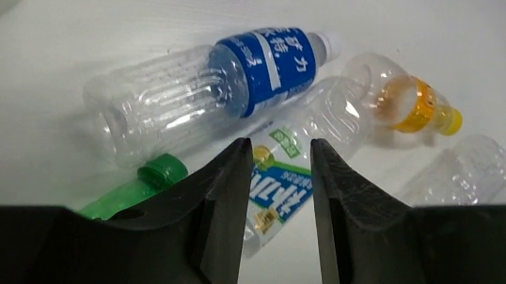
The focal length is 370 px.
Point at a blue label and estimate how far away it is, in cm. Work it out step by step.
Position in the image: (276, 56)
Endpoints: (258, 29), (283, 99)
Span in pixels = sqrt((283 - 258)^2 + (99 - 29)^2) = 74 px
Real span ≈ 5.7 cm
Depth = focal length * real span / span in pixels = 370 * 5.7 / 74 = 28.5 cm
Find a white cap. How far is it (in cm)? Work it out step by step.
Position in the image: (332, 40)
Endpoints: (326, 31), (337, 58)
Span in pixels = sqrt((337 - 326)^2 + (58 - 31)^2) = 29 px
Real span ≈ 2.5 cm
Depth = focal length * real span / span in pixels = 370 * 2.5 / 29 = 31.9 cm
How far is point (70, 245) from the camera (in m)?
0.04
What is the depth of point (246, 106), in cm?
27.0
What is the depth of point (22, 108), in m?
0.24
